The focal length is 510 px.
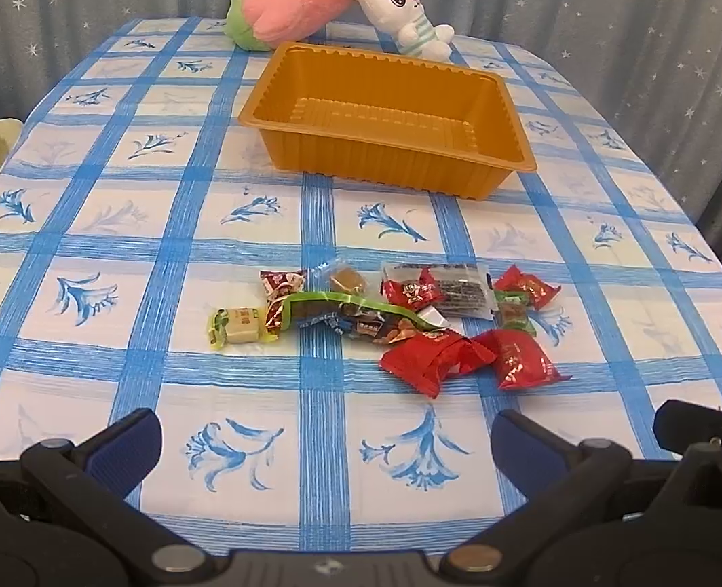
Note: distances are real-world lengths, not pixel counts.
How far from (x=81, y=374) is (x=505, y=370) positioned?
10.91 inches

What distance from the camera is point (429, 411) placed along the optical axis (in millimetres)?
318

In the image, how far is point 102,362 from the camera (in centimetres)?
30.4

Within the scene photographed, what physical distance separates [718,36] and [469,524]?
1.312 meters

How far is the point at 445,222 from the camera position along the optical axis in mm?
459

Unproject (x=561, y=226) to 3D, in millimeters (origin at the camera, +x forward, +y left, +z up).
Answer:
(484, -204, 67)

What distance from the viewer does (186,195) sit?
0.438 meters

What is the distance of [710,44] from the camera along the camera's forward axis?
93.4 cm

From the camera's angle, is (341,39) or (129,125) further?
(341,39)

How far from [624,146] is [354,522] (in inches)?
25.44

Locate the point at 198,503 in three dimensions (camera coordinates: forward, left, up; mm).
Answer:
(254, 89, -117)

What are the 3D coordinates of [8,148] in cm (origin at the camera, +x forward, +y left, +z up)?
(82.4, 71.7, 30.0)

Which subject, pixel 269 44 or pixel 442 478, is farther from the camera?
pixel 269 44

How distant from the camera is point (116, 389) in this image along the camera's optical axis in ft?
0.959

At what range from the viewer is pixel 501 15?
93.0cm

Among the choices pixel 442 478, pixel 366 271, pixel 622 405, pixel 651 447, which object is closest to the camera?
pixel 442 478

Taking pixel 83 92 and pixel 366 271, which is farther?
pixel 83 92

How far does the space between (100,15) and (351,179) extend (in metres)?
0.766

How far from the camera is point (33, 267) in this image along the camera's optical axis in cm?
35.1

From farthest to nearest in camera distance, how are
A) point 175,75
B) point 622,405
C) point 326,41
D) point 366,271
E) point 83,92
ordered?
point 326,41 > point 175,75 > point 83,92 > point 366,271 > point 622,405

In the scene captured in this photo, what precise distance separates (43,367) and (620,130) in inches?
54.86

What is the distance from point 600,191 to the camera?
548 millimetres
